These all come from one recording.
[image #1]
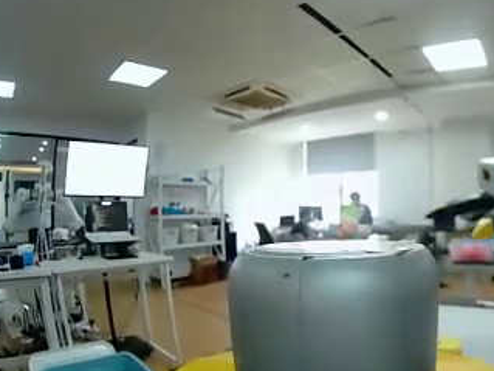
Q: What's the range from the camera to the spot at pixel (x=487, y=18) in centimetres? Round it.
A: 197 cm
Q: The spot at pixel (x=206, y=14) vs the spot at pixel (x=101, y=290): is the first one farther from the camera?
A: No
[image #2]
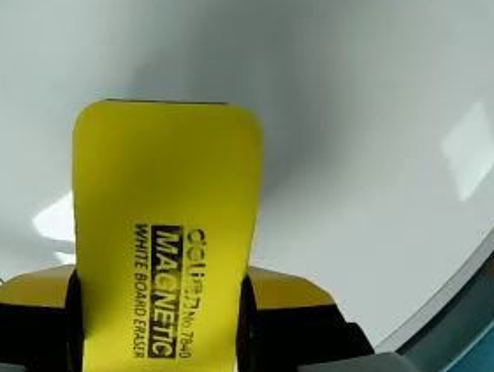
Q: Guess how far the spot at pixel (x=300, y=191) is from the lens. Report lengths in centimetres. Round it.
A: 17 cm
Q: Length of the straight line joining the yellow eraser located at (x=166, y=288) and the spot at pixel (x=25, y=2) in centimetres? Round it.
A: 13 cm
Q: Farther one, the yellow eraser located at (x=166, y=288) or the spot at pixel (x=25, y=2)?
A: The spot at pixel (x=25, y=2)
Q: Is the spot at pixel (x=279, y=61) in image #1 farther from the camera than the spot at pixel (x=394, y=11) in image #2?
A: Yes
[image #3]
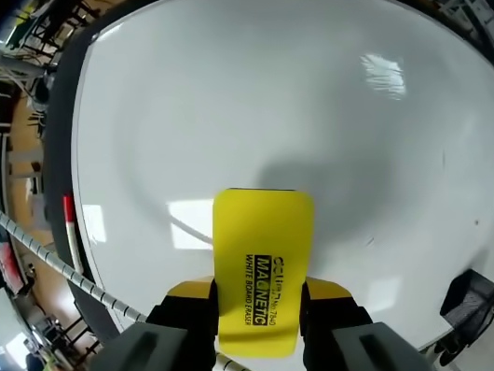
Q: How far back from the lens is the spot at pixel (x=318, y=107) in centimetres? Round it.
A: 15 cm
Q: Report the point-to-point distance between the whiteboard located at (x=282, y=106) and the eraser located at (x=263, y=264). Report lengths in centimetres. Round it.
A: 13 cm
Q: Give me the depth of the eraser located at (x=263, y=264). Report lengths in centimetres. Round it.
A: 8 cm
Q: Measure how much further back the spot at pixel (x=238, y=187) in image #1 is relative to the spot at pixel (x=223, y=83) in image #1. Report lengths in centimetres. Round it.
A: 161 cm
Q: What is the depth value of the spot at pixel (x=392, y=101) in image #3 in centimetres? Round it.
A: 14 cm
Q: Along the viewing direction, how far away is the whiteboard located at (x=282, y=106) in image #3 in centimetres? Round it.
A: 15 cm
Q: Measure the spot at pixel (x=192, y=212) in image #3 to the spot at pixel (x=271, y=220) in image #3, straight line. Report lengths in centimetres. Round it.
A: 10 cm
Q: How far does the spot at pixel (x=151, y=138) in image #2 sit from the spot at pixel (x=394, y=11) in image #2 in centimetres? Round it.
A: 14 cm
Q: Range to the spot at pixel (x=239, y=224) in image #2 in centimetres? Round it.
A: 9 cm
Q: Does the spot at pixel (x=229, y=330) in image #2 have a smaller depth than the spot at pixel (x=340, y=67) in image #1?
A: Yes
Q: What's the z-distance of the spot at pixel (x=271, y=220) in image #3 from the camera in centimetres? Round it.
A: 9 cm
